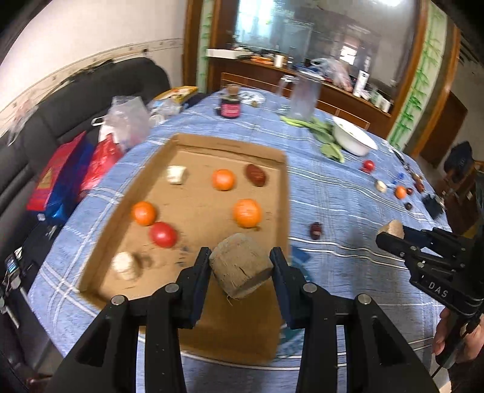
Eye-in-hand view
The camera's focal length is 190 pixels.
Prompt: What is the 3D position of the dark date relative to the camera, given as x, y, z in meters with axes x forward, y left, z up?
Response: (0.281, -0.022, 0.043)

